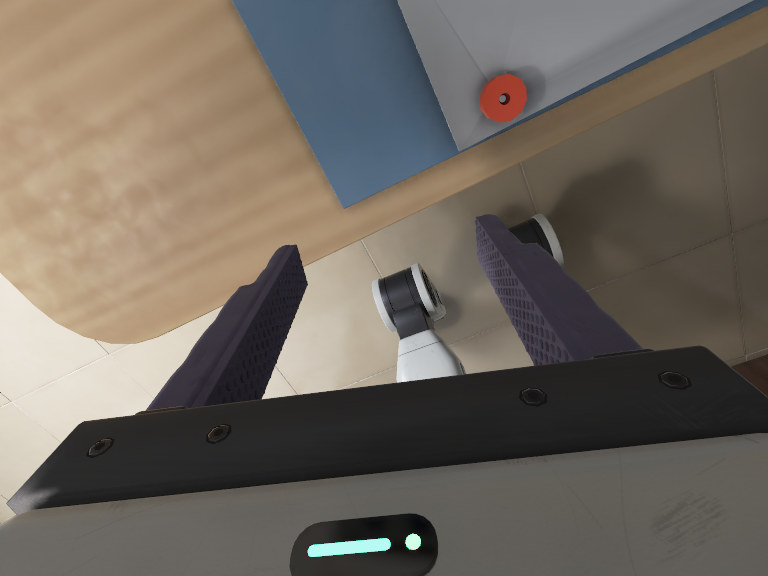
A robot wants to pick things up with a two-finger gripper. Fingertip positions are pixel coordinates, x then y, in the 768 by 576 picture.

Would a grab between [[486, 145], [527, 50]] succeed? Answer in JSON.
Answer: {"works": true}

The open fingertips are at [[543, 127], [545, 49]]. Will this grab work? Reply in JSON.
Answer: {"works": false, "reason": "misses"}

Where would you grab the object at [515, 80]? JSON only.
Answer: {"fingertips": [[491, 138], [508, 53]]}

